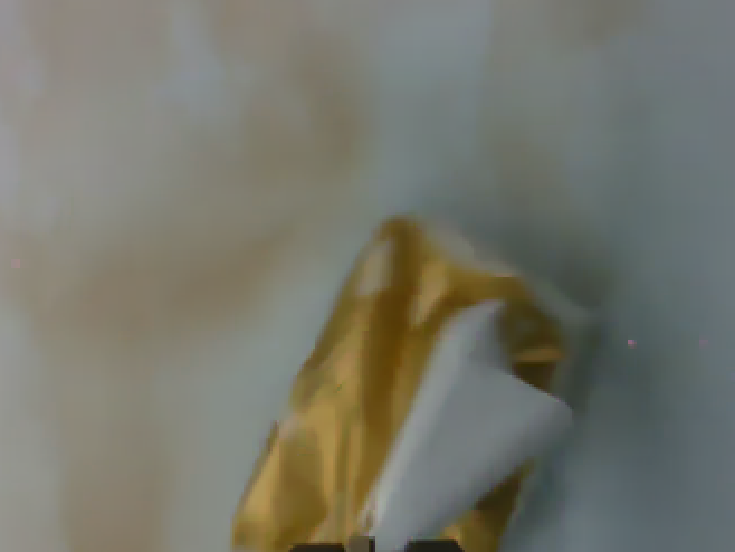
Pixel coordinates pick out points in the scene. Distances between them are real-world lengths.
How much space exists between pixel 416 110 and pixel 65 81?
0.144 metres

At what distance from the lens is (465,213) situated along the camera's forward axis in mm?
413

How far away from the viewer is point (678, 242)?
16.16 inches

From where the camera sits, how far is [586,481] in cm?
42.0

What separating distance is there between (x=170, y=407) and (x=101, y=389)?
0.030 metres

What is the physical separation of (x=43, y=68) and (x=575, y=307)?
0.239 metres

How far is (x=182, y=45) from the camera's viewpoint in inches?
16.26

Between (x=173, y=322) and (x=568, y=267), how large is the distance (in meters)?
0.166

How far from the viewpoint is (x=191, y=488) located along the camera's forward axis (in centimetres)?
42.7

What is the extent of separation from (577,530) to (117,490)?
0.194 meters

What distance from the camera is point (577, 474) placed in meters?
0.420

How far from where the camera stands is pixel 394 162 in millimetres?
413

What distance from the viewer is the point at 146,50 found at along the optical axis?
0.414m

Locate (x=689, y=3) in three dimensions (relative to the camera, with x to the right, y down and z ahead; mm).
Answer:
(129, -109, 402)

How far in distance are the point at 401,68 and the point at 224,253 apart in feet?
0.345

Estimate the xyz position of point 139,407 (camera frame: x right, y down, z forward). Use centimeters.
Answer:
(-9.5, 5.5, 42.5)

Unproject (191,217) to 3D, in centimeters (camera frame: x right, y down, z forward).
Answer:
(-7.3, -2.4, 41.8)

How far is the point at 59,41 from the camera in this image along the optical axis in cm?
41.5
